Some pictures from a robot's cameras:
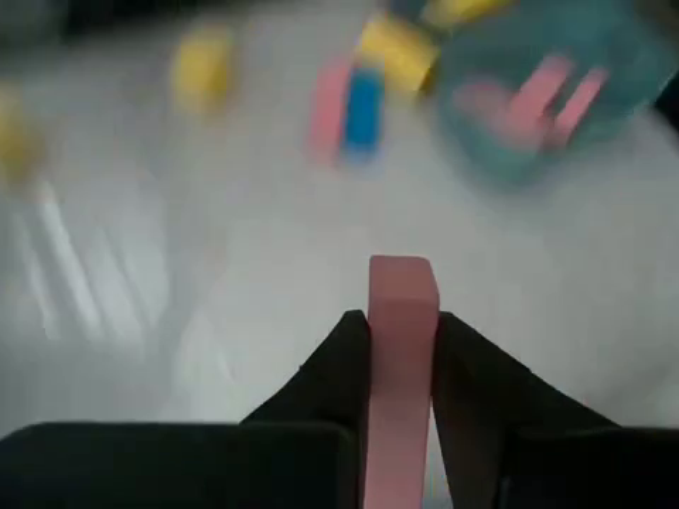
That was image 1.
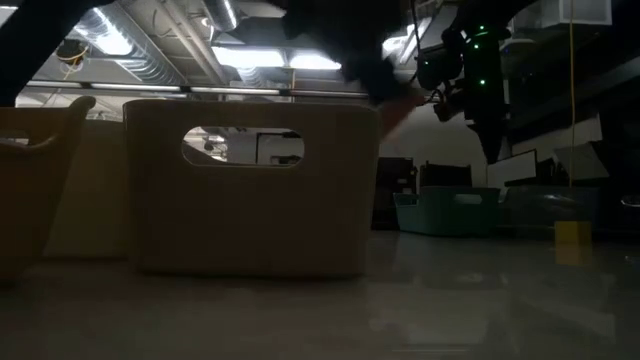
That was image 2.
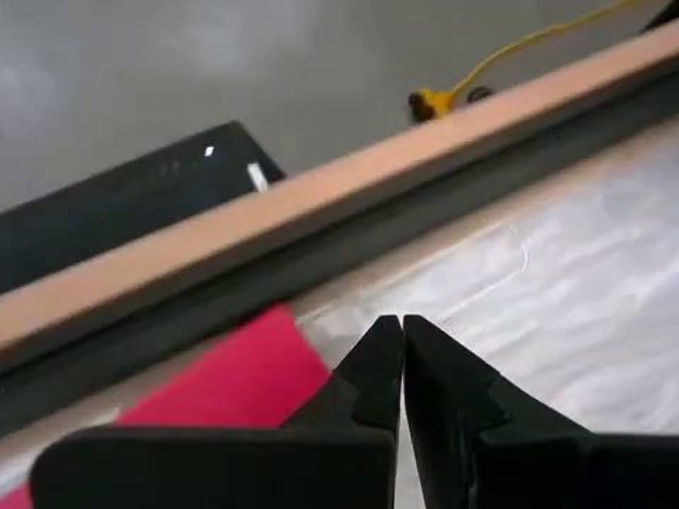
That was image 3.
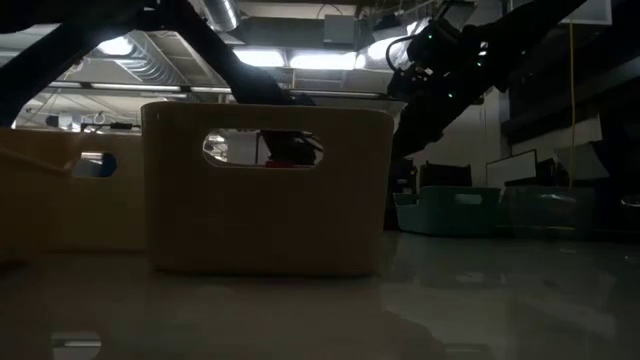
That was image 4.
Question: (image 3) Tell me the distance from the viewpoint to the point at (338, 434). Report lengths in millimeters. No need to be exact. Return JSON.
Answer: {"result_mm": 36}

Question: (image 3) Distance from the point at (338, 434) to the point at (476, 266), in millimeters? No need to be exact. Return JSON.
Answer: {"result_mm": 141}

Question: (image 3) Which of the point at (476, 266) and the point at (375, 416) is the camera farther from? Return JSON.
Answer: {"result": "point at (476, 266)"}

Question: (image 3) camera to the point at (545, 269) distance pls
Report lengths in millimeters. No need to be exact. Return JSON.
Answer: {"result_mm": 172}

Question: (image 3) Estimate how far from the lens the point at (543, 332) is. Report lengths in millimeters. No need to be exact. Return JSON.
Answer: {"result_mm": 165}

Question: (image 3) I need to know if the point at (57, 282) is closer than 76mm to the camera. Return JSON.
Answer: {"result": false}

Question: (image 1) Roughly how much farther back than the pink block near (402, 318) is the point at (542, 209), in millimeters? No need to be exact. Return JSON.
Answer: {"result_mm": 234}

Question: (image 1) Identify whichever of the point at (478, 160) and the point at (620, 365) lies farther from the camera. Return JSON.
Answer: {"result": "point at (478, 160)"}

